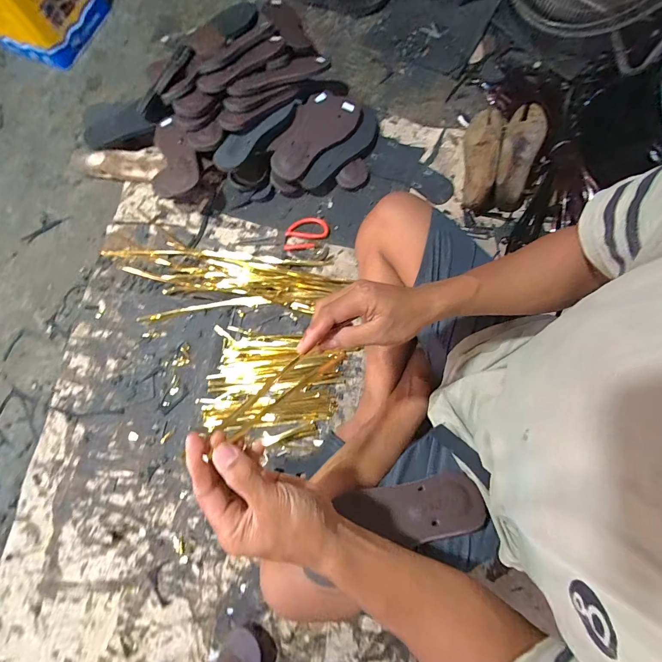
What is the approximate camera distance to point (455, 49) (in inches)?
32.32

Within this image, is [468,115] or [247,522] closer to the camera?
[247,522]

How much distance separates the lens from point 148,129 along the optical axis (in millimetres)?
796

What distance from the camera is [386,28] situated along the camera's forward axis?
840 mm

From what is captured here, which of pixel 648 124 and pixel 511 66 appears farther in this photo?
pixel 511 66

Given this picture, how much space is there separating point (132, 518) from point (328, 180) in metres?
0.797

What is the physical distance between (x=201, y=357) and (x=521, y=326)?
1.947 ft

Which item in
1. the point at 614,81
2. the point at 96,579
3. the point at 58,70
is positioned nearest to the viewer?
the point at 96,579

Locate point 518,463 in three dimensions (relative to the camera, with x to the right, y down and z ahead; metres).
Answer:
(0.185, 0.131, 0.335)

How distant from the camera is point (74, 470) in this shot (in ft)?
2.234

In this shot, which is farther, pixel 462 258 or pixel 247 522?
pixel 462 258

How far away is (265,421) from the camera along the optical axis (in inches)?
26.50

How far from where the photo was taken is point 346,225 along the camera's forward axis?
753 millimetres

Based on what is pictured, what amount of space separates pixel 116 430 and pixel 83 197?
57.2 cm

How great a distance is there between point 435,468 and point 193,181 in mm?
685

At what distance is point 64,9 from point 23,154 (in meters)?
0.376

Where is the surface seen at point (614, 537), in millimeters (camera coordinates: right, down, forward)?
(177, 129, 212)

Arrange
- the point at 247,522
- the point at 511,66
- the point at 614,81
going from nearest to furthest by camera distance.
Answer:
the point at 247,522 → the point at 614,81 → the point at 511,66

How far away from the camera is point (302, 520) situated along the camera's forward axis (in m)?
0.270

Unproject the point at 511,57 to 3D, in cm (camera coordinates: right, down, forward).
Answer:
(42.9, -65.0, 80.9)

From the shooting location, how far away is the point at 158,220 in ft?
2.578

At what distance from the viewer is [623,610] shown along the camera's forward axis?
20.1 centimetres

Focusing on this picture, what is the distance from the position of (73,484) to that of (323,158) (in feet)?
2.775
